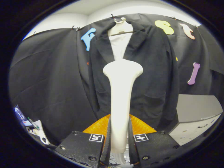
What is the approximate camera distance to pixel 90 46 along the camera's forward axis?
367 millimetres

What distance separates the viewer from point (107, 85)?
1.166 ft

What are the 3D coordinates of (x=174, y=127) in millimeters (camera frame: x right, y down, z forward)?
(306, 254, 210)

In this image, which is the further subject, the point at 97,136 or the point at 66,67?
the point at 66,67

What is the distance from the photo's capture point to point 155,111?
269mm

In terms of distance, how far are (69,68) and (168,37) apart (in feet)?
3.822

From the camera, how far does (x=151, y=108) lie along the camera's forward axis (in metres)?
0.276

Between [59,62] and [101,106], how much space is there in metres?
0.763

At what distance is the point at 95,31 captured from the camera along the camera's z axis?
2.290 ft

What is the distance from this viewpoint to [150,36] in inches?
8.45

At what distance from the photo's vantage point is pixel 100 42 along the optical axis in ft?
0.978

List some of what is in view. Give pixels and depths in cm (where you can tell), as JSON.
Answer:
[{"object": "white garment steamer", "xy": [120, 93], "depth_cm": 13.2}, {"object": "white hanger", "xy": [120, 28]}, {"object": "dark jacket", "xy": [153, 70], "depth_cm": 24.6}, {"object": "white inner garment", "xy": [119, 47], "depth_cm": 29.2}, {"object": "small screen", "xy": [19, 114]}]

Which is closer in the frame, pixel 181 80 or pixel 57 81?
pixel 181 80

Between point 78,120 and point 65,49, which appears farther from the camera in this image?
point 78,120

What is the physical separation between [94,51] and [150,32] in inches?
11.17

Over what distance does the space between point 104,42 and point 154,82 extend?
0.978ft

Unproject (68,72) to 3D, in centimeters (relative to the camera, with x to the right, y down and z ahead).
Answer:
(-53.9, -15.6, 80.2)

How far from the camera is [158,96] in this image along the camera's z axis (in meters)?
0.256
